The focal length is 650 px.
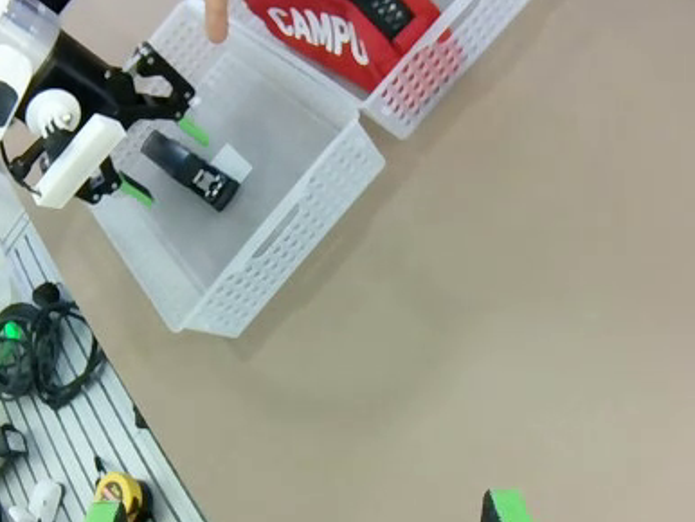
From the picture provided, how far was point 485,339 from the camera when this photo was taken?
1.437 feet

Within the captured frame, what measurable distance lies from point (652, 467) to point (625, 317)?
3.80 inches

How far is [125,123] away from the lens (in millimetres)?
494

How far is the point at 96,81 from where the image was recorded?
452 millimetres

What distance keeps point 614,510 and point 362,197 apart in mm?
302

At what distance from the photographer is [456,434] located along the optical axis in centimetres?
42.5

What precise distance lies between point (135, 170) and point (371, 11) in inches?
13.40

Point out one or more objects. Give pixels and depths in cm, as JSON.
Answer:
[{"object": "counter", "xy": [584, 279], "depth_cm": 41.8}, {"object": "pouch", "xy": [341, 24], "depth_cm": 50.7}]

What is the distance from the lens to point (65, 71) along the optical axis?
1.395 ft

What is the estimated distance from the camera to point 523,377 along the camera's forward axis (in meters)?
0.42

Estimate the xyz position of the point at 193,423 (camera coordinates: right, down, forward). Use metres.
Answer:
(-0.130, 0.138, 0.533)

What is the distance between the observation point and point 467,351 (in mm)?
442

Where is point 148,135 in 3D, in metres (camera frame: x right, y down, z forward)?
(-0.210, -0.137, 0.671)

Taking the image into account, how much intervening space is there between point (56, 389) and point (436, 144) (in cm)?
62.1

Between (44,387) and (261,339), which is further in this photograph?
(44,387)

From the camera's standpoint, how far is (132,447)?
2.420 ft

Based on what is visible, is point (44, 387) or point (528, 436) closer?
point (528, 436)

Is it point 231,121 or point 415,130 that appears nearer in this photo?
point 415,130
